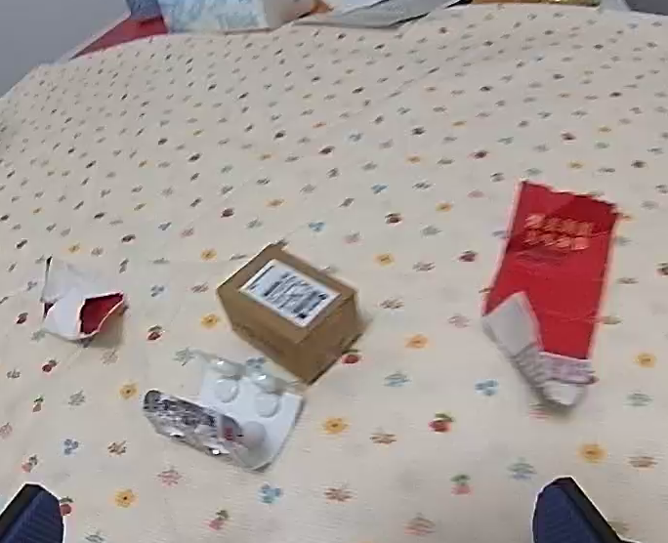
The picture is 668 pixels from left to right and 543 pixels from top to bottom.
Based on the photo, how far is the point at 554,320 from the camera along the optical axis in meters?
0.22

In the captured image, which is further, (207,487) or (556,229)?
(556,229)

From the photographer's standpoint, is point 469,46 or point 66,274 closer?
point 66,274

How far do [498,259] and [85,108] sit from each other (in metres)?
0.41

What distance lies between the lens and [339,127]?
0.37 meters

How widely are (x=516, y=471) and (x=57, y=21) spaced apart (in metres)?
1.31

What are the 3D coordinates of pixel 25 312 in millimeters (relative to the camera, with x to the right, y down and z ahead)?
(-162, 20, 287)

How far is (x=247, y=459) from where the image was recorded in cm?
19.0

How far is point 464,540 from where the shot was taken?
166 millimetres

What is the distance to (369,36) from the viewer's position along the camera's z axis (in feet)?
1.62

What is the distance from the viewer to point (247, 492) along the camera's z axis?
0.19 meters

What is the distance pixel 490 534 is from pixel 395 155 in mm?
225

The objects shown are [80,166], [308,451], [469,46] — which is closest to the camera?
[308,451]

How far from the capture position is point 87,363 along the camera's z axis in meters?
0.25

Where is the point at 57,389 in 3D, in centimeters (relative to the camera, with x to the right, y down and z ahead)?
(-12.2, 5.1, 24.1)

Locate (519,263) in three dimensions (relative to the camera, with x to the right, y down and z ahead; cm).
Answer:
(7.8, -0.4, 24.6)

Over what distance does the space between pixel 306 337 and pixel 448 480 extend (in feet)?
0.23

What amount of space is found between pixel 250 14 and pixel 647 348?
47.5cm

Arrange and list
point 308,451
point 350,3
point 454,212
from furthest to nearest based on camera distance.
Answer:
point 350,3 > point 454,212 > point 308,451

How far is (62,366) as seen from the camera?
0.25m

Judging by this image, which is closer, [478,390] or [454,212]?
[478,390]

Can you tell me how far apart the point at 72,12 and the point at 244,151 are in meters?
1.02

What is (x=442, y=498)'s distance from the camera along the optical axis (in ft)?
0.58
